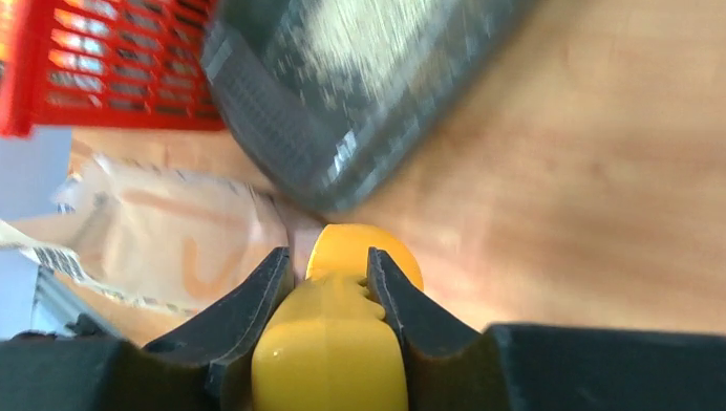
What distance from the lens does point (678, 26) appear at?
0.293 m

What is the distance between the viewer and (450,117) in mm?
375

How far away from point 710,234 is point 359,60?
0.294 metres

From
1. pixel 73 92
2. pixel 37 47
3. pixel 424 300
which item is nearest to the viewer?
pixel 424 300

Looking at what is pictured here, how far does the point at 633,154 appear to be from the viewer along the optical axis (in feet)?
1.000

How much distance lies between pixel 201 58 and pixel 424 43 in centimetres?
25.2

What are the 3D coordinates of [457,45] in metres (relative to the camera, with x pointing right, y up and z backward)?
(0.059, 0.101, -0.289)

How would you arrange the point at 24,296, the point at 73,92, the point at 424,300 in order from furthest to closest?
1. the point at 24,296
2. the point at 73,92
3. the point at 424,300

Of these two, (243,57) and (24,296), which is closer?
(243,57)

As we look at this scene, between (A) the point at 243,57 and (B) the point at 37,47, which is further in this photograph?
(A) the point at 243,57

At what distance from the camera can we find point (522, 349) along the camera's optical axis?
0.114 feet

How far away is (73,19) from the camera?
1.162ft

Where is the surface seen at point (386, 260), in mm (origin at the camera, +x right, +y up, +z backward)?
(6, -16, -129)

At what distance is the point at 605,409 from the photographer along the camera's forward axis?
0.032m

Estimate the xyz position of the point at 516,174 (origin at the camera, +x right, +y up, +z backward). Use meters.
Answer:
(0.114, 0.023, -0.345)

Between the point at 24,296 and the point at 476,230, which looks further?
the point at 24,296

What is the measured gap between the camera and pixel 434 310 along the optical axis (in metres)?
0.093

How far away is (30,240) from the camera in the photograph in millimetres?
279

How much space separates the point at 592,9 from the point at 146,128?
392 mm

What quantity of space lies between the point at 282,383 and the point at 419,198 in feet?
1.075

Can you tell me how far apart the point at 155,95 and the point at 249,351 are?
42.0cm

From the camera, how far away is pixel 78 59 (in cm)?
36.1

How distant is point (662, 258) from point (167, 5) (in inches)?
17.50
